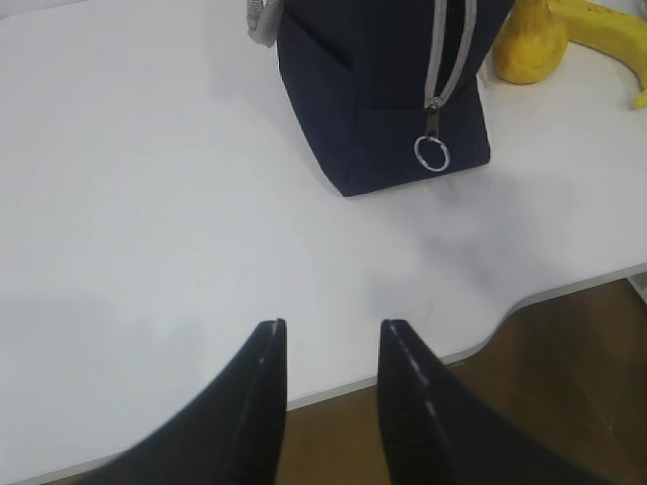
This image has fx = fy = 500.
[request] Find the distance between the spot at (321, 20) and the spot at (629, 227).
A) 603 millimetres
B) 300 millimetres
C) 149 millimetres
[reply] B) 300 millimetres
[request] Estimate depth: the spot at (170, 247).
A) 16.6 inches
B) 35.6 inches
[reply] A) 16.6 inches
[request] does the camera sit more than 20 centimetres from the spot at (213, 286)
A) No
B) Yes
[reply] B) Yes
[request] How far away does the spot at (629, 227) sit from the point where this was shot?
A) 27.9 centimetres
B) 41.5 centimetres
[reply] B) 41.5 centimetres
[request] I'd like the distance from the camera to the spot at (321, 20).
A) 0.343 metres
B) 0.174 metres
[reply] A) 0.343 metres
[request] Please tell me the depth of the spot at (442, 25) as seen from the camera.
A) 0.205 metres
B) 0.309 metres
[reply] B) 0.309 metres
